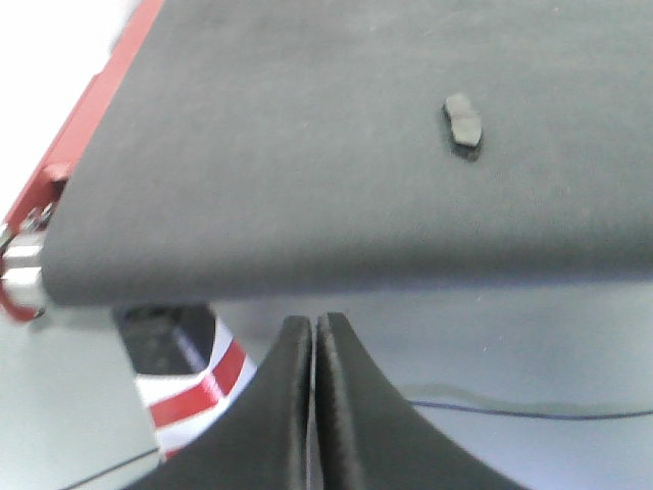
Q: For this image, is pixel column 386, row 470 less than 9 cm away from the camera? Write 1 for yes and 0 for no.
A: 1
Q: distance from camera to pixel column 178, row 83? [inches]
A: ~27.9 in
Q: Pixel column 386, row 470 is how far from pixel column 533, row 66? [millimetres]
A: ~697 mm
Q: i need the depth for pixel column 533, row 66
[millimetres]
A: ~657 mm
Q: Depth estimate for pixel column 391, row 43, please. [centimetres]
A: ~73.9 cm
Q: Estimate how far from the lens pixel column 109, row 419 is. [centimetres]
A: ~108.1 cm
